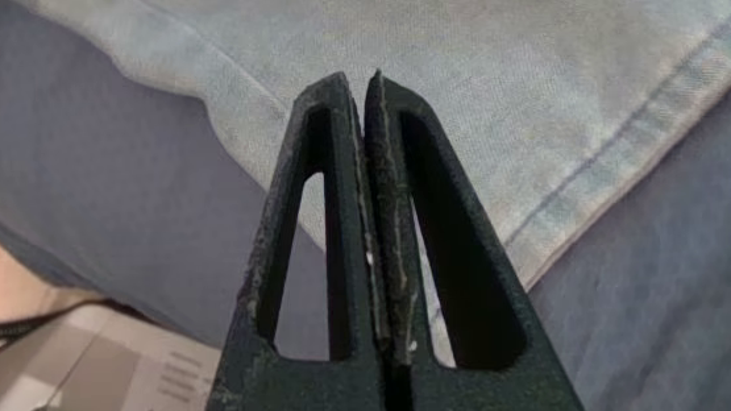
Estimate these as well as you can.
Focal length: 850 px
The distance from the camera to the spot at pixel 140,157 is 40 centimetres.
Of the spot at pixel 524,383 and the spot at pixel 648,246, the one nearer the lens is the spot at pixel 524,383.
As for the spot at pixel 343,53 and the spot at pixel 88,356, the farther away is the spot at pixel 88,356.
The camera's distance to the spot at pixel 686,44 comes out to 34 centimetres.
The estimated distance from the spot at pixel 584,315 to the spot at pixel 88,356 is 53 centimetres.
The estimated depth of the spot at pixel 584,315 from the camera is 35 centimetres.
